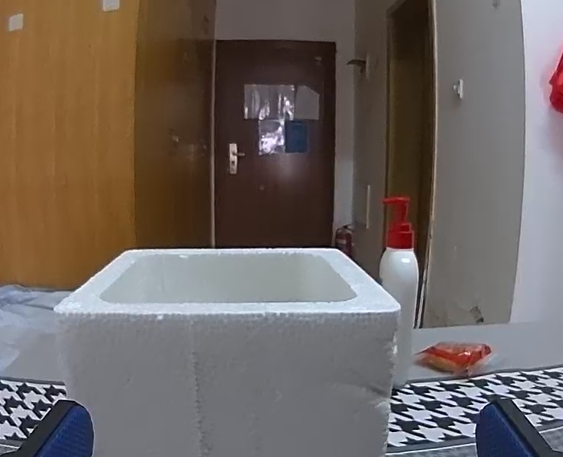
> Give me the depth of the surface at x=234, y=284. In m, please. Leave out the unit.
0.38
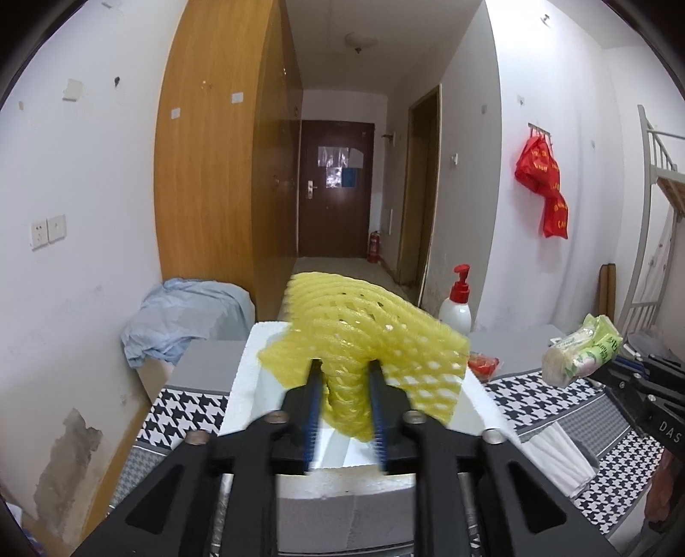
> Give me the depth of the surface at x=278, y=91. In m, please. Leave out the unit.
1.41
